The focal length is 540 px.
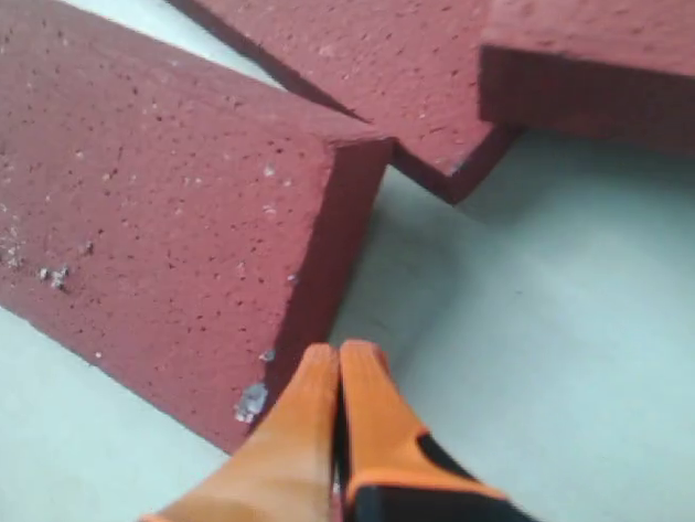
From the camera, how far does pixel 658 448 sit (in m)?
0.207

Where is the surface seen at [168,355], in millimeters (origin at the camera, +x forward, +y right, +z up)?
(197, -64, -34)

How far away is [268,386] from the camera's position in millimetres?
191

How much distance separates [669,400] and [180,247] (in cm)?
18.7

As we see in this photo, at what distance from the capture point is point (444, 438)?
0.226m

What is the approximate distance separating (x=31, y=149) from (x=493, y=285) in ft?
0.608

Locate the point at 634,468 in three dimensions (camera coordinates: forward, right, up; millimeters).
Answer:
(208, 107, -77)

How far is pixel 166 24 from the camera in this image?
0.936ft

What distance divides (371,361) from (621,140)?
11.6 cm

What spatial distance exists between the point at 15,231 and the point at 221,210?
0.096 meters

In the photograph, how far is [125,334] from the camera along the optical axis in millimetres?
202

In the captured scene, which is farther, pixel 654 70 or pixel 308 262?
pixel 308 262

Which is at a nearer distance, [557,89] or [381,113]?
[557,89]

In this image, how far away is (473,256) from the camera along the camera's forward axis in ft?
0.757

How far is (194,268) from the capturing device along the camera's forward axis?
183 mm

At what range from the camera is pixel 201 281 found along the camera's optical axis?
0.183 meters

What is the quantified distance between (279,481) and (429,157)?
0.142 metres

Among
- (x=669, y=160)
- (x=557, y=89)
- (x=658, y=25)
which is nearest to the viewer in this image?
(x=658, y=25)

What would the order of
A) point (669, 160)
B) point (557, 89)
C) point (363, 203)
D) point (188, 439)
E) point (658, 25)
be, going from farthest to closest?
point (188, 439) > point (669, 160) > point (363, 203) > point (557, 89) > point (658, 25)

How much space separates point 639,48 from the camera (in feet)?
0.424

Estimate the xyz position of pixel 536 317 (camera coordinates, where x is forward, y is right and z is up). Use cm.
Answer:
(22.2, 7.6, -2.3)

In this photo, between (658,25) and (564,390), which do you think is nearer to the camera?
(658,25)

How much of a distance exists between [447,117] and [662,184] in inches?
3.75
